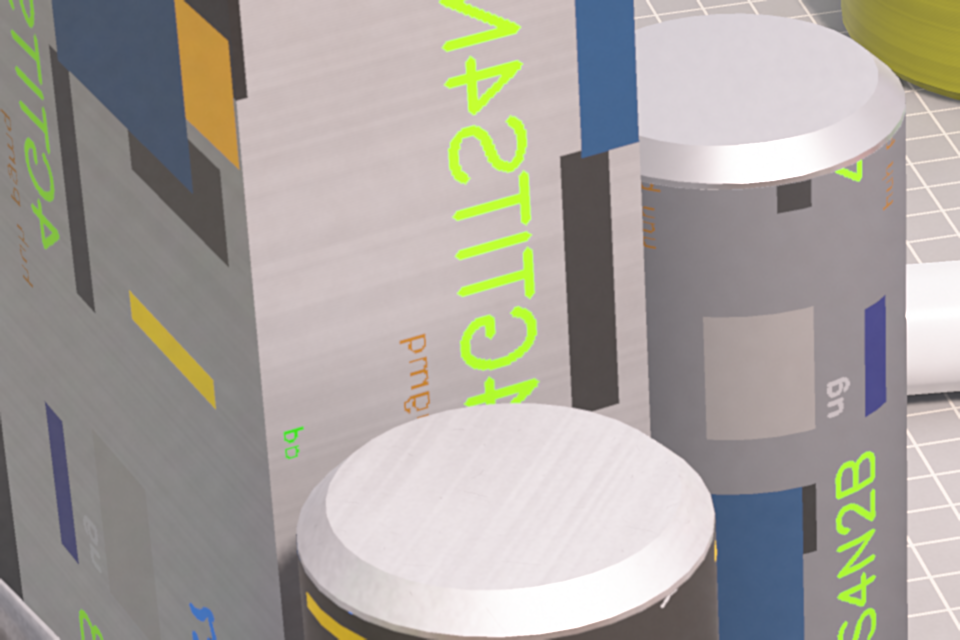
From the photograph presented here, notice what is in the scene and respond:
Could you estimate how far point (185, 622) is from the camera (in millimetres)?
618

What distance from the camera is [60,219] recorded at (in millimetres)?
621

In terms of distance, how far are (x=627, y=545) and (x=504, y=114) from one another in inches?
2.58

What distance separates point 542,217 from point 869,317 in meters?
0.086

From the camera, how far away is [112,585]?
0.647 m

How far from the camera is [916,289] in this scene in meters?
0.803

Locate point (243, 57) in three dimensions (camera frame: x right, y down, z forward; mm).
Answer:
(-30, -33, 536)

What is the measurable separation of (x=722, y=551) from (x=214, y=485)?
9.5 centimetres

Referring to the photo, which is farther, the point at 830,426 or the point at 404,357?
the point at 830,426

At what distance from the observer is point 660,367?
63.5cm

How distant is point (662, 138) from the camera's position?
2.039 ft

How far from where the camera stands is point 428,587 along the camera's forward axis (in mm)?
520

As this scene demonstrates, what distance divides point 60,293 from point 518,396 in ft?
0.283

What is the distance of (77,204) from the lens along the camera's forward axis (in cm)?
61.1

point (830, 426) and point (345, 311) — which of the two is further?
point (830, 426)

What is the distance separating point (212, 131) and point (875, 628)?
16.7 centimetres

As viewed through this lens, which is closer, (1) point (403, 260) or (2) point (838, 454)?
(1) point (403, 260)

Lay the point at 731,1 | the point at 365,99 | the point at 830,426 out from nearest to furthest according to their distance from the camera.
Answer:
the point at 365,99, the point at 830,426, the point at 731,1

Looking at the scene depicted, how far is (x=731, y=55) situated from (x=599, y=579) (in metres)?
0.145

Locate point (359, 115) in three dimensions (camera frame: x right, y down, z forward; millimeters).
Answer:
(-15, -26, 548)

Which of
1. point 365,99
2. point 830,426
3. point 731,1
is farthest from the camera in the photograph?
point 731,1

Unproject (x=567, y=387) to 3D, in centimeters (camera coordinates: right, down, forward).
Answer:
(1.2, 0.9, 58.2)

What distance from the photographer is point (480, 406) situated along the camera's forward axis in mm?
557
